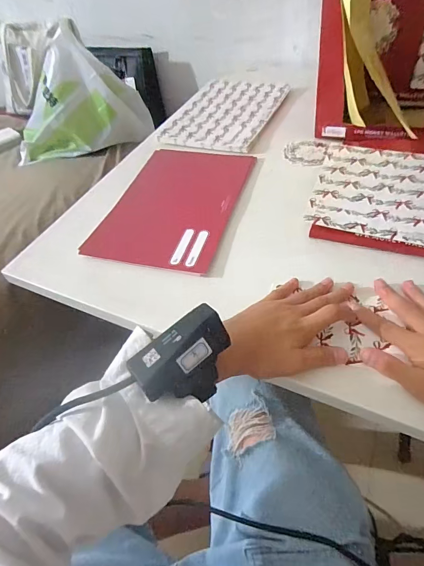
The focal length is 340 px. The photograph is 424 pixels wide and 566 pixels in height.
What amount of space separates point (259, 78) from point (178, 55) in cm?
23.7

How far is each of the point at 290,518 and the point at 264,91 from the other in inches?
28.44

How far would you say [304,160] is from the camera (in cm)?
53.4

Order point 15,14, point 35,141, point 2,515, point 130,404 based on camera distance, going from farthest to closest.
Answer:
point 15,14
point 35,141
point 130,404
point 2,515

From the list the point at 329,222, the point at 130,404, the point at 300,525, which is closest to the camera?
the point at 130,404

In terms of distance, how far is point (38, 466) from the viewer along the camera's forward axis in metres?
0.206

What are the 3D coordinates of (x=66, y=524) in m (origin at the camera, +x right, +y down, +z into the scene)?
(-0.084, 0.139, 0.198)

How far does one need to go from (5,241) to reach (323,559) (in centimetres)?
68.9

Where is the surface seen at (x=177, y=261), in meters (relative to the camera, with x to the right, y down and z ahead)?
(-0.042, -0.026, 0.417)

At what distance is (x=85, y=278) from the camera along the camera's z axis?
0.433 m

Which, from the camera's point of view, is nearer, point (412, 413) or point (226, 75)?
point (412, 413)

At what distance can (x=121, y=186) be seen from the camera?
1.771 feet

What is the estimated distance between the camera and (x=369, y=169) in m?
0.461

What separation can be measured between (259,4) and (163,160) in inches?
19.35

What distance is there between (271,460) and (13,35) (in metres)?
1.293

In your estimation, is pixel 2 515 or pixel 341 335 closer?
pixel 2 515

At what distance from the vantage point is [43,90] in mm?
751

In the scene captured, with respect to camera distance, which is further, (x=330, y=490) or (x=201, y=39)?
(x=201, y=39)

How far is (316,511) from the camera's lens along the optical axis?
0.321 metres

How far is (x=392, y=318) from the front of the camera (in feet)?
1.116

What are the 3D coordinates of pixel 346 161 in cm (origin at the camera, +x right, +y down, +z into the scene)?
(18.7, -16.9, 47.8)

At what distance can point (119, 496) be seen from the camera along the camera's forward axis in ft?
0.755
